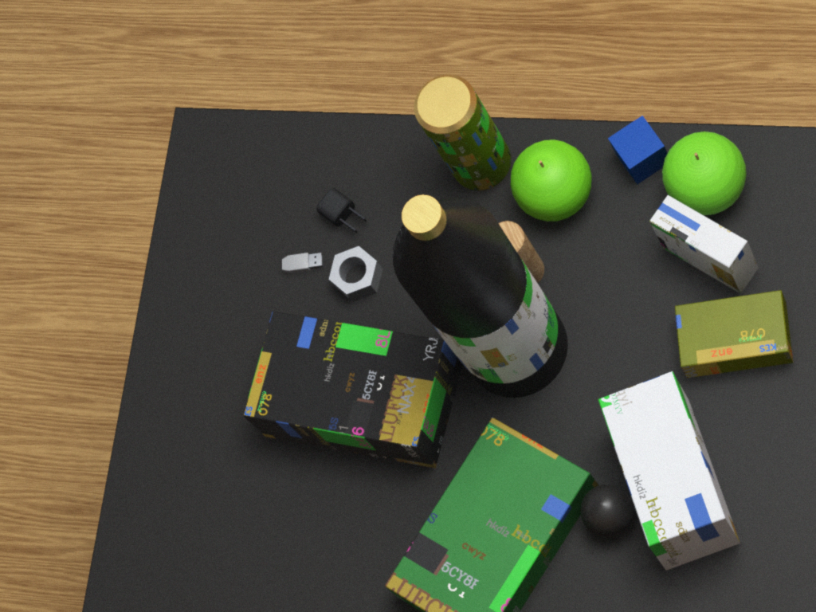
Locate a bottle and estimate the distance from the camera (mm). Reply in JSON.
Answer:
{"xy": [479, 295], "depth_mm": 2036}

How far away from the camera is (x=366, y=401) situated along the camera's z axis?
2.216 meters

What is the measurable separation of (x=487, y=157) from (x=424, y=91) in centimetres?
9.0

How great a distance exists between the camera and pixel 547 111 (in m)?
3.085

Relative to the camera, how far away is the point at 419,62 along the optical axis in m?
3.151

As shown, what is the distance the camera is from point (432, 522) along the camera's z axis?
2189 mm

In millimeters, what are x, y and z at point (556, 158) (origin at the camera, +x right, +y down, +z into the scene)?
(124, -123, 2243)

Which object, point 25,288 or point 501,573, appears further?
point 25,288

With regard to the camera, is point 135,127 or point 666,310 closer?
point 666,310

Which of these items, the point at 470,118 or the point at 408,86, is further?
the point at 408,86

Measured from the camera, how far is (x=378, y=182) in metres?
2.350

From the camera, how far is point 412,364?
2.216 meters

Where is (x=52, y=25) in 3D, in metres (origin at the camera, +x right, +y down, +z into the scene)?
(-0.438, -0.345, 3.304)

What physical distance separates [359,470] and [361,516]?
1.59 inches

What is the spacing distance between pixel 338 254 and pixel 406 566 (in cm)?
29.4

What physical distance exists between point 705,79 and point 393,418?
977mm

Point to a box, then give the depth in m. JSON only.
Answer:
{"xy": [704, 244], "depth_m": 2.180}

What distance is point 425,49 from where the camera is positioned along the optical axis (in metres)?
3.155

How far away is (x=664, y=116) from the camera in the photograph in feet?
9.989
